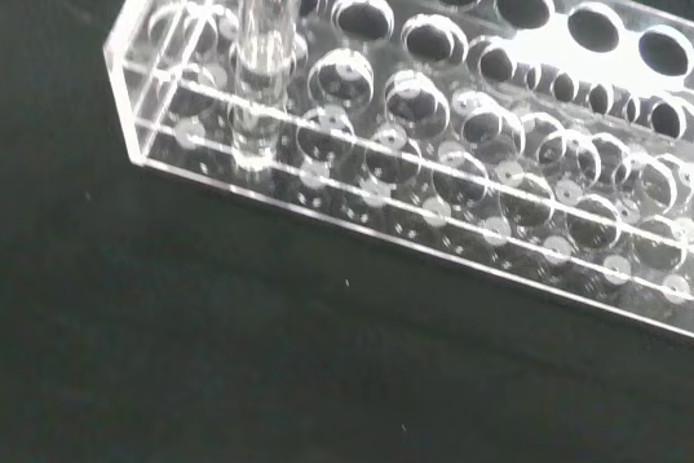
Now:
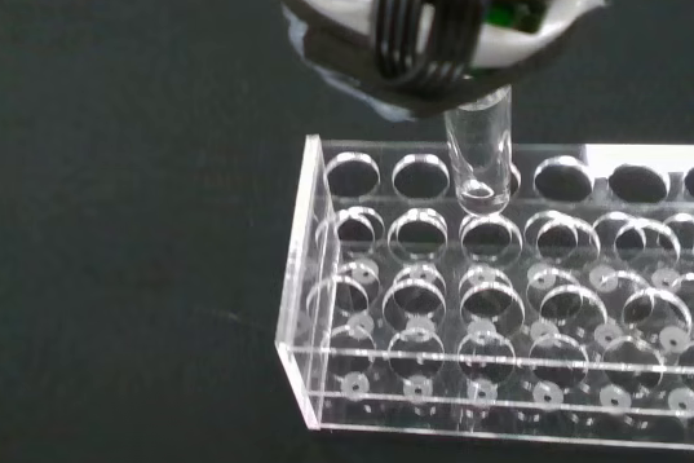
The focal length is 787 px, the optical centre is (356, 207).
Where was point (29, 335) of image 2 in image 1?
out of view
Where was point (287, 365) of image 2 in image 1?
[114, 78]
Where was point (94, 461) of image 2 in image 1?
out of view
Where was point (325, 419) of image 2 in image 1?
[151, 155]
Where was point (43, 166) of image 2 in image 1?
out of view
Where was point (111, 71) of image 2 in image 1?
out of view
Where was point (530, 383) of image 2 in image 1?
[357, 175]
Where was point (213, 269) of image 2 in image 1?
out of view
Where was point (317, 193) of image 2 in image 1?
out of view
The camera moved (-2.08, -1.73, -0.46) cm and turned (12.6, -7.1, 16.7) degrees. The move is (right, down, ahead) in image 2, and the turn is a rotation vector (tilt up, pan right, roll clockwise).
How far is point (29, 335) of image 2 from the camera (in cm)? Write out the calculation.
Same point in image 1: out of view, so can't triangulate
Estimated depth ≈ 32.8 cm
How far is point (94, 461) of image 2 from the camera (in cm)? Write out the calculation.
Same point in image 1: out of view, so can't triangulate
Estimated depth ≈ 29.7 cm
